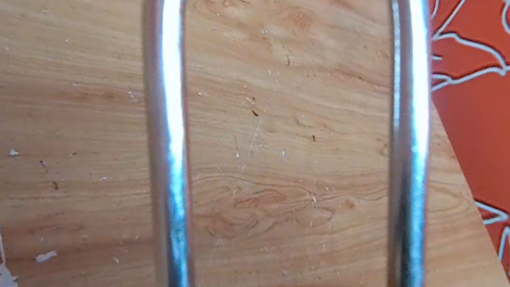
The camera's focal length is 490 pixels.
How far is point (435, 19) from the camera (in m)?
0.782
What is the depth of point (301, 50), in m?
0.497
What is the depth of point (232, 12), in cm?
44.4
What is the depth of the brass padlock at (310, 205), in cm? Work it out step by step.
Physical span ≈ 4.1 cm
Edges: (153, 205), (425, 205)
Apparent span = 425 − 153 = 272 px
Distance = focal length × physical span / apparent span = 490 × 4.1 / 272 = 7.4 cm
